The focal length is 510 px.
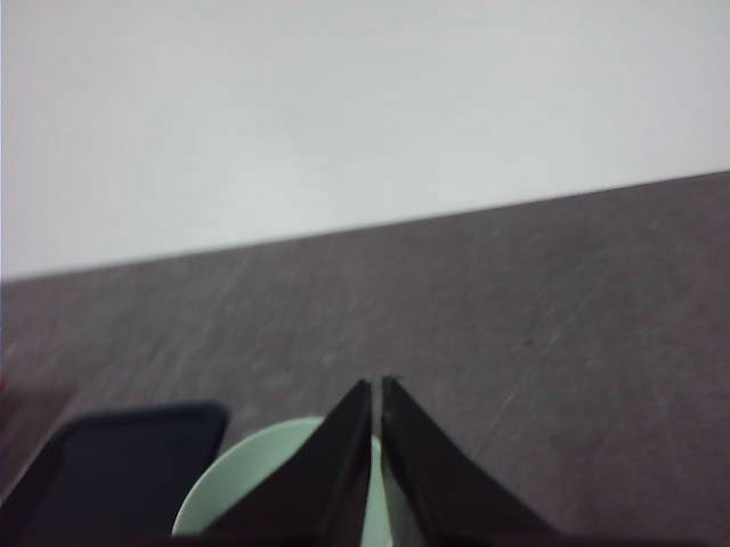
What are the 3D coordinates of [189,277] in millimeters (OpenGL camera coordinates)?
(-249, -7, -696)

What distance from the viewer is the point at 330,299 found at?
0.585 meters

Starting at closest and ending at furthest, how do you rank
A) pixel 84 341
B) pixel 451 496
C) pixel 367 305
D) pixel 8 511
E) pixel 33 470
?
pixel 451 496 < pixel 8 511 < pixel 33 470 < pixel 367 305 < pixel 84 341

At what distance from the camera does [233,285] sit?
0.655 meters

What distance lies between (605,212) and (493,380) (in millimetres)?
320

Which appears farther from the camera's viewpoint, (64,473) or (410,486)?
(64,473)

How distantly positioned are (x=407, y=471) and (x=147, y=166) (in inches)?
27.95

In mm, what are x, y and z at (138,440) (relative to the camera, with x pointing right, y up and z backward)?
(-203, -145, -445)

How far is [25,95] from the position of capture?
0.652 meters

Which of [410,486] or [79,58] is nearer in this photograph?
[410,486]

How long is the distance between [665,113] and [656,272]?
23.8 cm

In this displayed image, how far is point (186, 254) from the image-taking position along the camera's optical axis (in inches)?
29.95

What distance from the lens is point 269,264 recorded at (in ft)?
2.242

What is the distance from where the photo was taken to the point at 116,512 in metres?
0.385

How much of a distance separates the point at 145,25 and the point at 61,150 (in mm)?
215

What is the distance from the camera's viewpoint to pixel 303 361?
0.499 meters

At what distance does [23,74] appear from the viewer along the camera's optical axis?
2.092ft

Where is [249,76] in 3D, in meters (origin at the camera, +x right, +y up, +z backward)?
(-0.152, 0.237, -0.628)

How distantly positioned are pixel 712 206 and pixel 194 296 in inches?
24.74

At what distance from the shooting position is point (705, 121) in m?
0.634

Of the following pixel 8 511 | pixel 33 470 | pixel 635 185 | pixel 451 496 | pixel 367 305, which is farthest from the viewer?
pixel 635 185

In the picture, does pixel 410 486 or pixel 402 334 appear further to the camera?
pixel 402 334

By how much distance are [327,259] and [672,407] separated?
41.7cm
